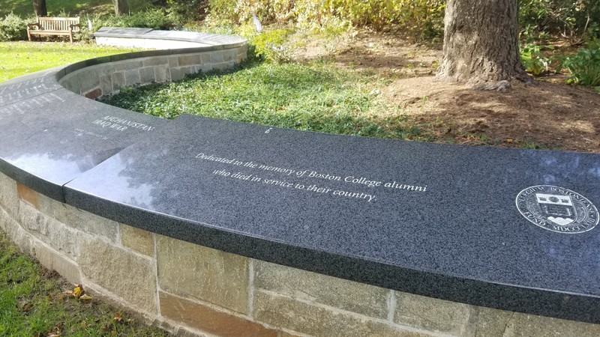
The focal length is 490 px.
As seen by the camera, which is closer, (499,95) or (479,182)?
(479,182)

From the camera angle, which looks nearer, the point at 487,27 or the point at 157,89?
the point at 487,27

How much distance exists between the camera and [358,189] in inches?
94.4

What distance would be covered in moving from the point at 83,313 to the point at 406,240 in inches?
72.6

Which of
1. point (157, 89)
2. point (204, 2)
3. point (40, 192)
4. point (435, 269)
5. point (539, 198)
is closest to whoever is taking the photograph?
point (435, 269)

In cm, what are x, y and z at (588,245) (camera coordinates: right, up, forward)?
(111, -30, 189)

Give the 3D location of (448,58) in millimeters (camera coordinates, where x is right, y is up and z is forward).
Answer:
(1851, 1376, 6117)

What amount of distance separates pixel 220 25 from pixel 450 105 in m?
12.2

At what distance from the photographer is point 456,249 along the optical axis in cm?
190

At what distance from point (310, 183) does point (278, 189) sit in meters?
0.17

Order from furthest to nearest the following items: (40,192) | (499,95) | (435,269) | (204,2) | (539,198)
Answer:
1. (204,2)
2. (499,95)
3. (40,192)
4. (539,198)
5. (435,269)

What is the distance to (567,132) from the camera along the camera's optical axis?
452 centimetres

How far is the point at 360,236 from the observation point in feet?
6.60

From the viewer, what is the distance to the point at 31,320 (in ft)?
8.57

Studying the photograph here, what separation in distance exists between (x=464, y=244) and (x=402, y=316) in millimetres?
388

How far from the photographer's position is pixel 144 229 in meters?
2.32

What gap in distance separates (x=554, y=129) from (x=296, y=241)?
3.58 m

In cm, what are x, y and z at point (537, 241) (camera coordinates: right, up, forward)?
(93, -29, 192)

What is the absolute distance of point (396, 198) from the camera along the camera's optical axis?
2.29m

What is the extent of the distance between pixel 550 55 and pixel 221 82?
5.59 metres

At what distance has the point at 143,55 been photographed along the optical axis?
7.77 meters

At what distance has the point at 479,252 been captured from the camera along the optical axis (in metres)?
1.88

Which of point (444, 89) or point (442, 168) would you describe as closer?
point (442, 168)
